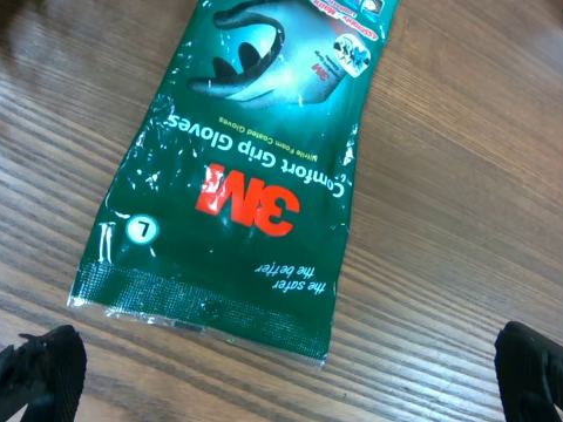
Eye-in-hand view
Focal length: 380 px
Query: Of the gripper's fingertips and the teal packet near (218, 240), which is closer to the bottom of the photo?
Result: The gripper's fingertips.
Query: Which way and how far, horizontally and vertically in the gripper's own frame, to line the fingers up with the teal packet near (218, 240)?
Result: Left: 1.7 inches, down: 1.4 inches.
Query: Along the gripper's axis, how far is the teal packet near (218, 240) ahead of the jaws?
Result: 4.4 inches.
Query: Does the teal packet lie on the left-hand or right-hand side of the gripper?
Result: Left.
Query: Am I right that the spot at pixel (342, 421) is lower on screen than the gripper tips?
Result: Yes.
